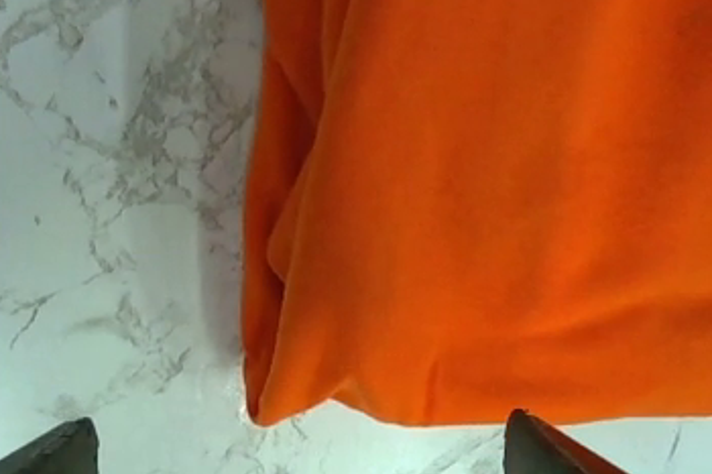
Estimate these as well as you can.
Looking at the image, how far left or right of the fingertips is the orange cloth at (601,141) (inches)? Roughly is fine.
Right 3 in.

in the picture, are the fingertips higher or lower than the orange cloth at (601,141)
Lower.

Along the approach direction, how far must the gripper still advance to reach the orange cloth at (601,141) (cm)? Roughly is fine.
7 cm.

